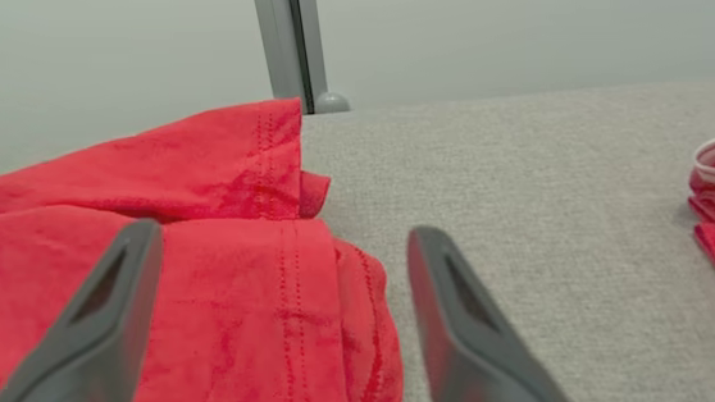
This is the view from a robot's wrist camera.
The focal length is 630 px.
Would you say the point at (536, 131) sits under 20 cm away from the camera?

no

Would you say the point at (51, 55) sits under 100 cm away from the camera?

yes

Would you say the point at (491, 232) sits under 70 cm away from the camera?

yes

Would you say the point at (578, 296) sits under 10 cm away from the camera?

no

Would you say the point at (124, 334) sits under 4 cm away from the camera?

no

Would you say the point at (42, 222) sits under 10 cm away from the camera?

no

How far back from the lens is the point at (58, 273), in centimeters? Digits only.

21.7

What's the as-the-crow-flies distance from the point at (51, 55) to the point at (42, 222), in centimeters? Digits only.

56.9

